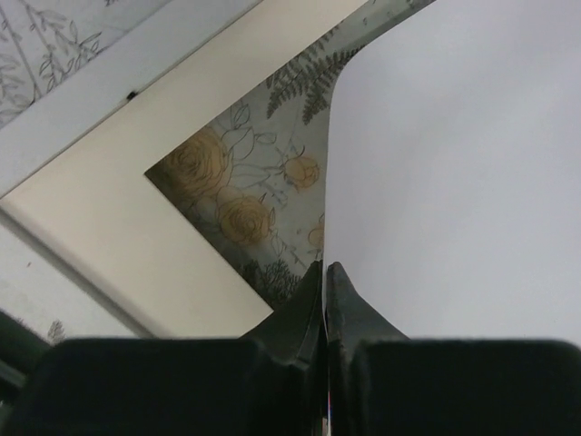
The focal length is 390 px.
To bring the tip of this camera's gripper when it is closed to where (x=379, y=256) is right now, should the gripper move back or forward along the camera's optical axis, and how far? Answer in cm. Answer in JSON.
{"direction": "forward", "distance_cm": 5.8}

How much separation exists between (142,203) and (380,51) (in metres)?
0.134

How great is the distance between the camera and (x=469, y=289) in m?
0.226

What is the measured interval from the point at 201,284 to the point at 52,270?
0.063 meters

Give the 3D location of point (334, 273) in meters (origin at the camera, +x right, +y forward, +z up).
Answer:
(0.014, 0.125, -0.018)

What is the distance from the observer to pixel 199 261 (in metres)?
0.196

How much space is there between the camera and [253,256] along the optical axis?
0.217m

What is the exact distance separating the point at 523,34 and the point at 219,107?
0.162 metres

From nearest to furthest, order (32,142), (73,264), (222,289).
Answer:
(32,142) → (73,264) → (222,289)

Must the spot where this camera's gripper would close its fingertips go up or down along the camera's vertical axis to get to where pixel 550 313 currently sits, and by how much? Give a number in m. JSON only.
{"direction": "down", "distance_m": 0.044}

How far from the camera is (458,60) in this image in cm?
19.4

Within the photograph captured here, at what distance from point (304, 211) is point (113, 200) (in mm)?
92

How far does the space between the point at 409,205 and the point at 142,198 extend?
132mm

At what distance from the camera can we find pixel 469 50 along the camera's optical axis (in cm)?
19.3

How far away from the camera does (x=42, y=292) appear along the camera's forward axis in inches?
6.97

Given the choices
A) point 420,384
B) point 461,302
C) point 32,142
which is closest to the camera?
point 420,384

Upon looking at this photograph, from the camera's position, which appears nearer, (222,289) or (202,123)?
(202,123)

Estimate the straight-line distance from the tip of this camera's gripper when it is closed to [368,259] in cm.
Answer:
6.3

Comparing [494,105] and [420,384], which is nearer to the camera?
[420,384]

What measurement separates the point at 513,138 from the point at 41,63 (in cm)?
23.3

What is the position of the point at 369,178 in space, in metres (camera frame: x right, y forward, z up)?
(0.041, 0.199, 0.020)

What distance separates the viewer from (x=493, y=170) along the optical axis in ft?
0.696

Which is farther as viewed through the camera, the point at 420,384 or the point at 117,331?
the point at 117,331

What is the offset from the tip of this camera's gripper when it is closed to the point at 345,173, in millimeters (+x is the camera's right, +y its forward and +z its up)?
(14, 48, 42)

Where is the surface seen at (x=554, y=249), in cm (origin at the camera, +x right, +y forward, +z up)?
(16.9, 23.5, -2.0)

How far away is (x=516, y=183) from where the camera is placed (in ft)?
0.713

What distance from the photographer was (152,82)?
16.4 centimetres
